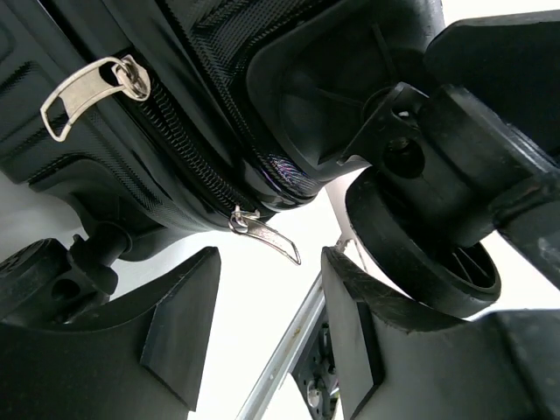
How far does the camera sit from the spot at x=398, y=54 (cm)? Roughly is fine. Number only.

11

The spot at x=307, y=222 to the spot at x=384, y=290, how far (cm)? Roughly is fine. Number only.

44

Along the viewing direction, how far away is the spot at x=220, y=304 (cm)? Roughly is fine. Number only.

31

